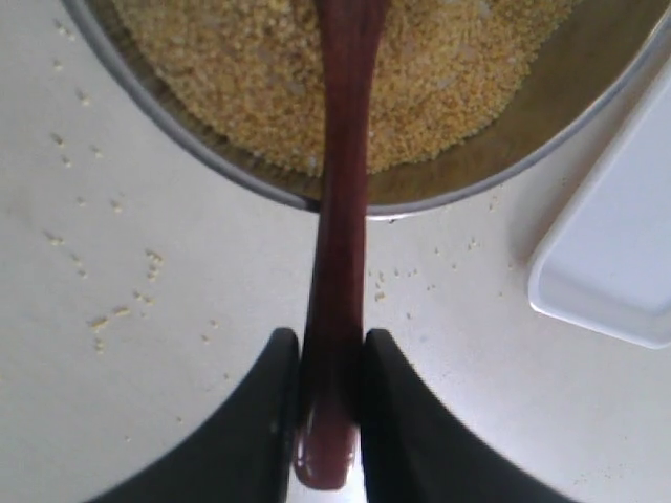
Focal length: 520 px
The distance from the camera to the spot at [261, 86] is 0.101 m.
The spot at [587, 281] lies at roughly 0.279 m from the camera.
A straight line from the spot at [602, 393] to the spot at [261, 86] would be 0.358 m long.
